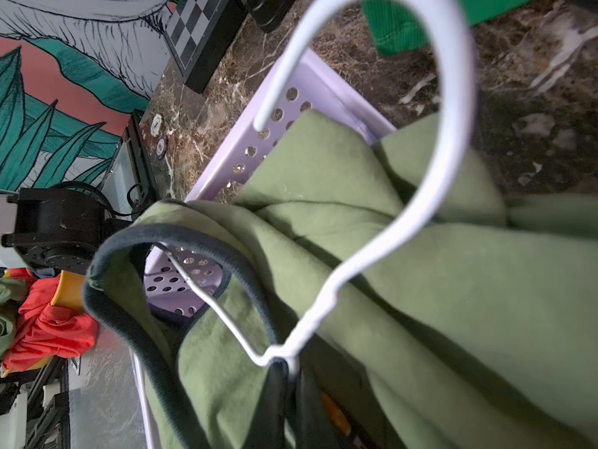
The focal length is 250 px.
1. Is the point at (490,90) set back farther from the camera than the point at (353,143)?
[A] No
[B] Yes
[B] Yes
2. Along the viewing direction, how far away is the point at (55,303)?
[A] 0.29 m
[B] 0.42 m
[B] 0.42 m
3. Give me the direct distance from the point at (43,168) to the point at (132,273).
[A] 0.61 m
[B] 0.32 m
[A] 0.61 m
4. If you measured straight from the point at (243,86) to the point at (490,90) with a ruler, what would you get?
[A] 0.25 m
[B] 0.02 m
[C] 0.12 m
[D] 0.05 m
[A] 0.25 m
